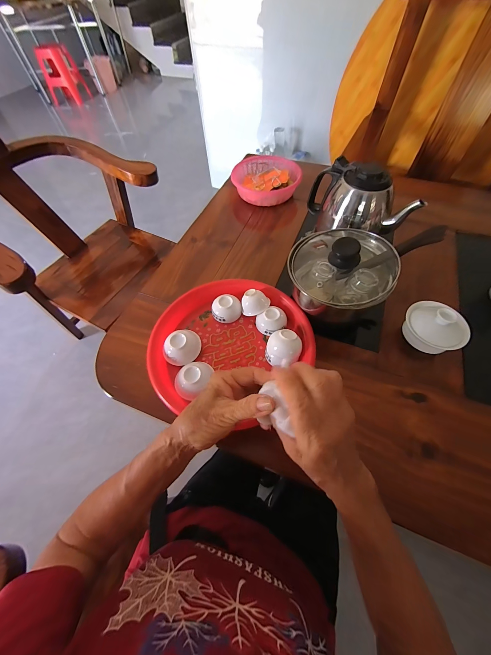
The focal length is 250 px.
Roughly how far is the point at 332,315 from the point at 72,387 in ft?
3.85

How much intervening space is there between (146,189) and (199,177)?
41.1 centimetres

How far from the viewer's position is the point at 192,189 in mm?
1924

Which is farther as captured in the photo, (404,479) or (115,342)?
(115,342)

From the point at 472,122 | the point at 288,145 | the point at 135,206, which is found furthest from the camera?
the point at 135,206

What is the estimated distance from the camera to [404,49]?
92.2 centimetres

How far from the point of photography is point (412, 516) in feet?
0.96

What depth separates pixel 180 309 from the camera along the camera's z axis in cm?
43.1

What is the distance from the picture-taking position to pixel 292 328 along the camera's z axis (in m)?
0.42

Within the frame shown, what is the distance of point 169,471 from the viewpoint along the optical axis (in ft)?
0.90

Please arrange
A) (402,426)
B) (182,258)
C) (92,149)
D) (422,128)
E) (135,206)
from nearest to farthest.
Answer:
(402,426) → (182,258) → (92,149) → (422,128) → (135,206)

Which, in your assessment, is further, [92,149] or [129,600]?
[92,149]

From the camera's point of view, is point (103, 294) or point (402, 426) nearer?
point (402, 426)

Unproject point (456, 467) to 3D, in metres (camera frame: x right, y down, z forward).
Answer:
(0.269, 0.178, 0.314)

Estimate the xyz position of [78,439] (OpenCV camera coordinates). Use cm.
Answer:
(-69.8, 46.9, 103.2)

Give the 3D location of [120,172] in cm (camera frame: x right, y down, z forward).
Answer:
(-44.7, -55.6, 88.7)

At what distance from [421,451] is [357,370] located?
0.13m

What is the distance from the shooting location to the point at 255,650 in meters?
0.20

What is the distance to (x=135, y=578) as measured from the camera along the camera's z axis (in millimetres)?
257

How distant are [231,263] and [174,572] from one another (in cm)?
47.9

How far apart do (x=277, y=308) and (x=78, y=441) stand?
1.09 m

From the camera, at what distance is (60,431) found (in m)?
1.03

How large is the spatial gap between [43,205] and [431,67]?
1.66m
